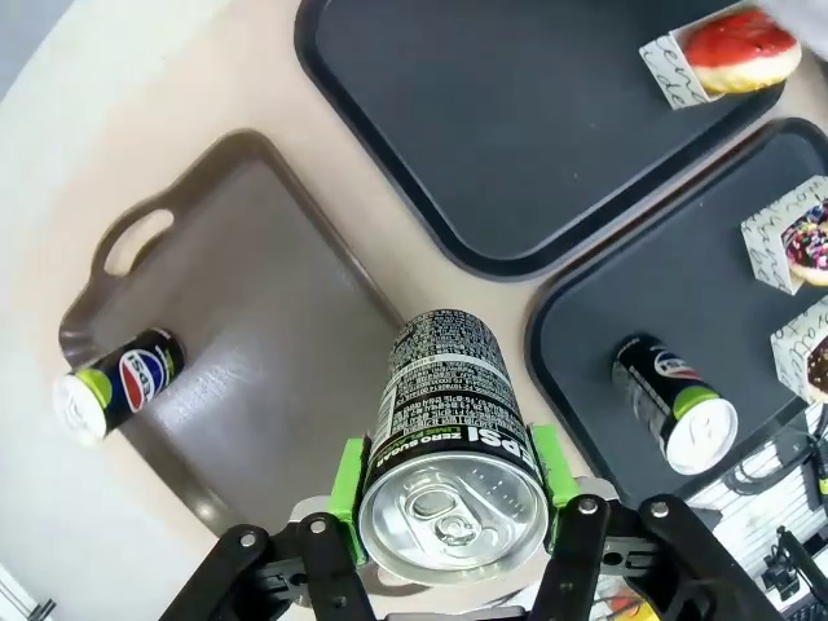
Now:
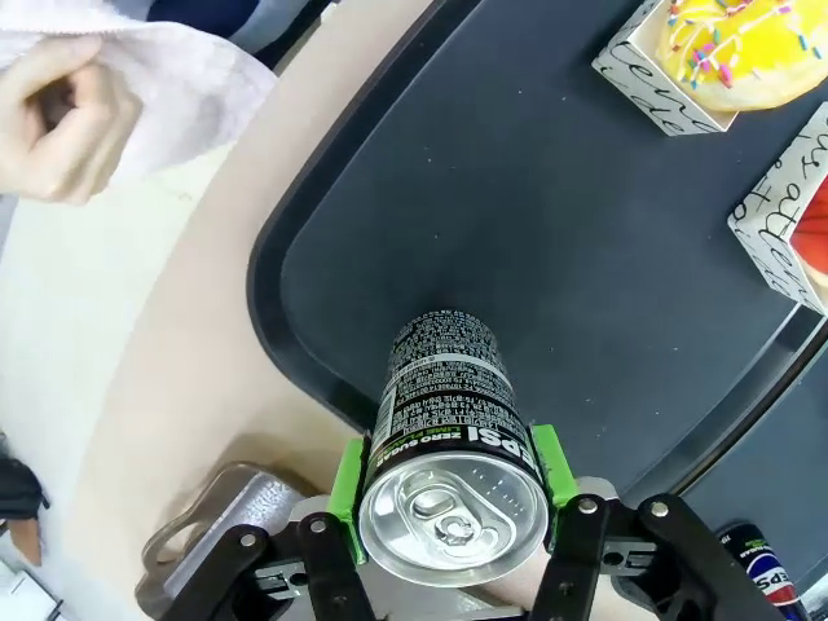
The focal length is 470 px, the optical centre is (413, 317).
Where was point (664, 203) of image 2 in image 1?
[594, 24]
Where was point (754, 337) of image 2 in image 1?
[659, 142]
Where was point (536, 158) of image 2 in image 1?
out of view
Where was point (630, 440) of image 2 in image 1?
[552, 193]
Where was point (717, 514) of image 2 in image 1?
[625, 313]
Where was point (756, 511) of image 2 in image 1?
[662, 330]
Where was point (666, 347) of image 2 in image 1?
[586, 121]
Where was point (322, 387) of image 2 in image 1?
[326, 85]
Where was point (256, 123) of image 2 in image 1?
out of view
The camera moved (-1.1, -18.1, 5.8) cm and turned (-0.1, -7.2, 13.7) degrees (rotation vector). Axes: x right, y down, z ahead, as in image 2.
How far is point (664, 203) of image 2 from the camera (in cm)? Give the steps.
In image 1: (594, 24)
Lens distortion: too large to triangulate
Depth ≈ 19.6 cm
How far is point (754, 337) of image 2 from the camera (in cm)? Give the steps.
In image 1: (659, 142)
Lens distortion: too large to triangulate
Depth ≈ 21.2 cm
